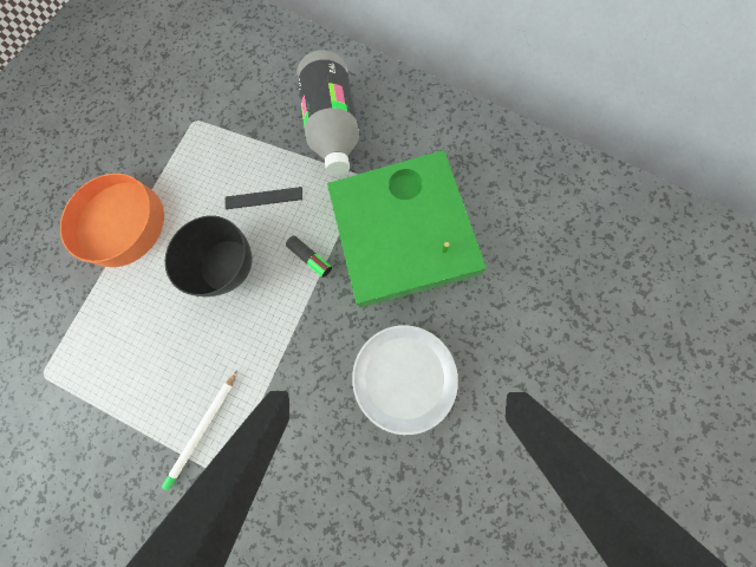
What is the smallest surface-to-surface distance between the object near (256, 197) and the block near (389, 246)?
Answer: 4.2 cm.
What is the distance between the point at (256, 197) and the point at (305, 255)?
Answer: 11.9 cm.
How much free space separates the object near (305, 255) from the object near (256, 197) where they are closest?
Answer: 5.6 cm.
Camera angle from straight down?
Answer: 14 degrees.
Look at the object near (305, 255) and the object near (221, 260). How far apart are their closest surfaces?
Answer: 4.2 cm.
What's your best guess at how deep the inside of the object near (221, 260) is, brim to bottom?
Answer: 4.5 cm.
